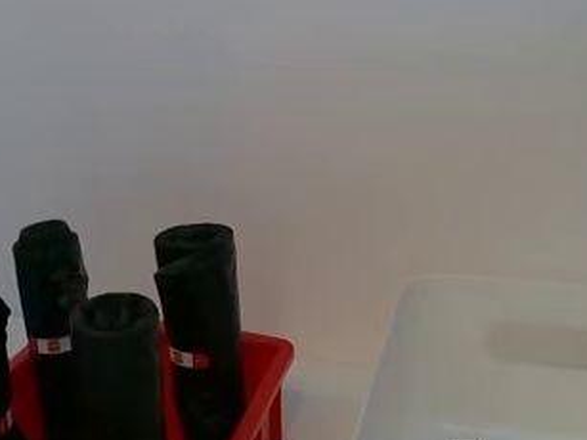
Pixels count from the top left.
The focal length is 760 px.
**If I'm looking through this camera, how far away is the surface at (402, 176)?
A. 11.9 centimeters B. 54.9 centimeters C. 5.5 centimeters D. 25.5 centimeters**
B. 54.9 centimeters

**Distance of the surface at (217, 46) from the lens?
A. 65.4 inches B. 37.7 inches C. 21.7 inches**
C. 21.7 inches

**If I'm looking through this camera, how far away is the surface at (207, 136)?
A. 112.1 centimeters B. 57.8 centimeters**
B. 57.8 centimeters

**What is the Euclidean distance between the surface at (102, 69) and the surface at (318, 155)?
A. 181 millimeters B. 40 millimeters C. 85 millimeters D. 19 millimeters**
A. 181 millimeters

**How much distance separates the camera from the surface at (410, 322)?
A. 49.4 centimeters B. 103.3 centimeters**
A. 49.4 centimeters

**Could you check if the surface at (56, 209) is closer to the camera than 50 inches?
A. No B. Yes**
B. Yes

